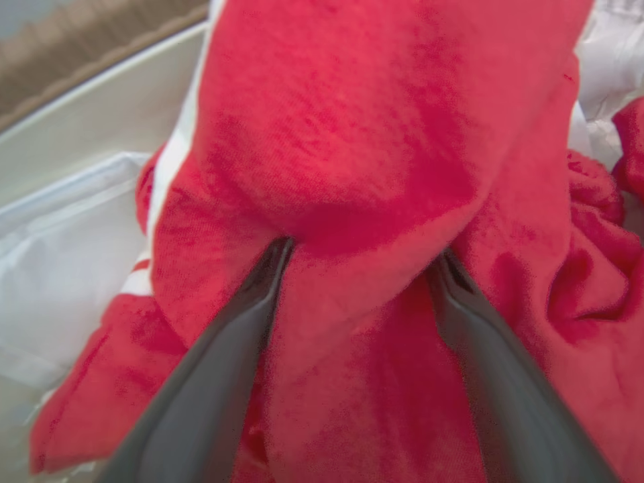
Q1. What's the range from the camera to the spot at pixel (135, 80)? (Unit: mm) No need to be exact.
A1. ~82 millimeters.

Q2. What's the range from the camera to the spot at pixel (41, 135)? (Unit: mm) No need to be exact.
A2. ~80 millimeters.

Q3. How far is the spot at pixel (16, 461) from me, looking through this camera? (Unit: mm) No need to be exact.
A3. ~98 millimeters.

